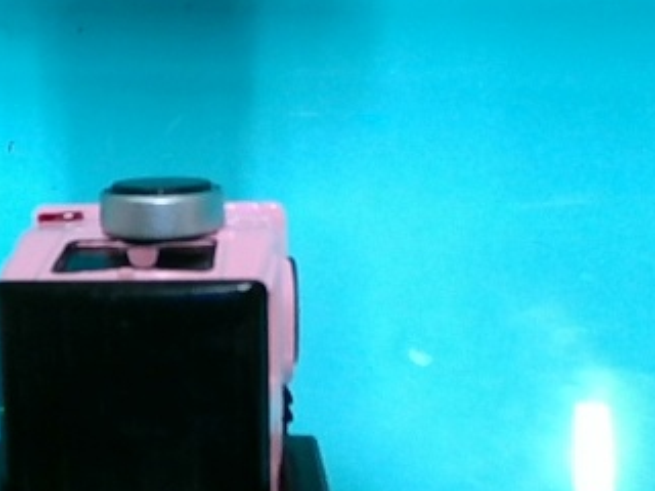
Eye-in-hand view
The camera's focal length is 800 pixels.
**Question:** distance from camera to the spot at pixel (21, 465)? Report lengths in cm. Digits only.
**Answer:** 10.8

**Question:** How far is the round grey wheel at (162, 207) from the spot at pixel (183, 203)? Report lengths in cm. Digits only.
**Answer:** 0.3

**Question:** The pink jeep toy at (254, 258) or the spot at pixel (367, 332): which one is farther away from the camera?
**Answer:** spot at pixel (367, 332)

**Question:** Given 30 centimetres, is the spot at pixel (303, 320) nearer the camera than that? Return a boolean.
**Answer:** true

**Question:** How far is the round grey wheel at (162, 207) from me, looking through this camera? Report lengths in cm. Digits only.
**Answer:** 11.6

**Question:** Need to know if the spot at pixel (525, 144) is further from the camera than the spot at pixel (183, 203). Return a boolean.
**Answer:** true

